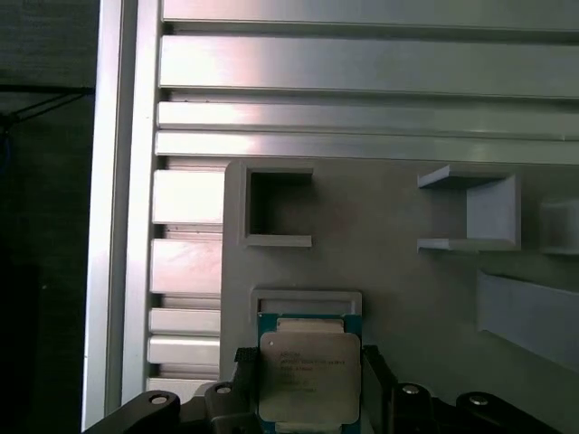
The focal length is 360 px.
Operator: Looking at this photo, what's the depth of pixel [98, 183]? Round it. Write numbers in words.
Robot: eight inches
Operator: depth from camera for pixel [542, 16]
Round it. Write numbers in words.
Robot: eight inches
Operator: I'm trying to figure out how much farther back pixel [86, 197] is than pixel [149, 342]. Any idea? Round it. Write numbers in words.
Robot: thirty-four inches
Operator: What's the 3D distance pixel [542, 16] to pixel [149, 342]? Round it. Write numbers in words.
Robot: twelve inches
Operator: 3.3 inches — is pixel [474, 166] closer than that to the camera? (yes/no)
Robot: no
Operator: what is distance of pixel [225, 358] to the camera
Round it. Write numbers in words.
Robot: eight inches
